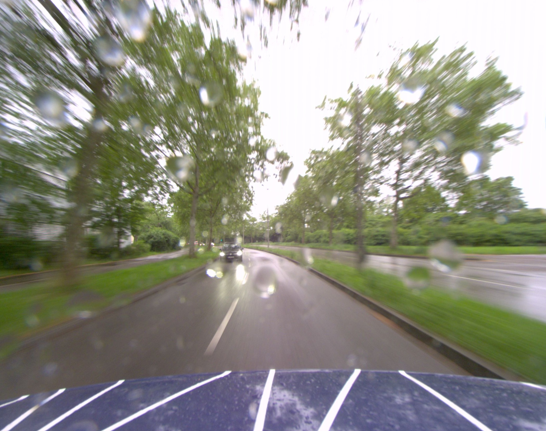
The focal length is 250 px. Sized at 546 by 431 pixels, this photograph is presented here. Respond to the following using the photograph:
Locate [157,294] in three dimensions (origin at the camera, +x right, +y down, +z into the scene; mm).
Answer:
(-4038, 2760, 8538)

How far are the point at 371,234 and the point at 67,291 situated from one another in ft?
152

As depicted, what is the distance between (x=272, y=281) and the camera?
33.9 feet

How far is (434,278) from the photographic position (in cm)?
969

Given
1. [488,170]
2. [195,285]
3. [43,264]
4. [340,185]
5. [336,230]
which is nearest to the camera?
[195,285]

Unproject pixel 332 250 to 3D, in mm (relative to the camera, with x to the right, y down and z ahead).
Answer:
(7506, 4453, 31409)

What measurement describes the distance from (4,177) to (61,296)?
1102 cm

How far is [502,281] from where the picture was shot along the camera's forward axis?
8.60 m

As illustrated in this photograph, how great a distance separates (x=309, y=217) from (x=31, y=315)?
45464 millimetres

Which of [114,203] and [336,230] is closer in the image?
[114,203]

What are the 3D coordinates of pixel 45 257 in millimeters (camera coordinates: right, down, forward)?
(-13546, 2518, 14820)

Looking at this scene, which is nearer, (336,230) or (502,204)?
(502,204)

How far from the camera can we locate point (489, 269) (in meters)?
11.7

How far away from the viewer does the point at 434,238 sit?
34.2 m

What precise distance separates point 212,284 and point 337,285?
506cm

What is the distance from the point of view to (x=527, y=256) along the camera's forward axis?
17.8 m

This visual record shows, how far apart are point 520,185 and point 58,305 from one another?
57.4m

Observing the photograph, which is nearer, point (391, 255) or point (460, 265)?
point (460, 265)

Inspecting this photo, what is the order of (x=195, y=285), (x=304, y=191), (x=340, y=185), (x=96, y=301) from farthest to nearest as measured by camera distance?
(x=304, y=191) > (x=340, y=185) > (x=195, y=285) > (x=96, y=301)

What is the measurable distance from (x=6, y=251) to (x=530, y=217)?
53.5 meters

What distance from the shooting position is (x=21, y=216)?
577 inches

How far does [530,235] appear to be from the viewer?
1086 inches

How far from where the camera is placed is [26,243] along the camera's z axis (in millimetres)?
13326
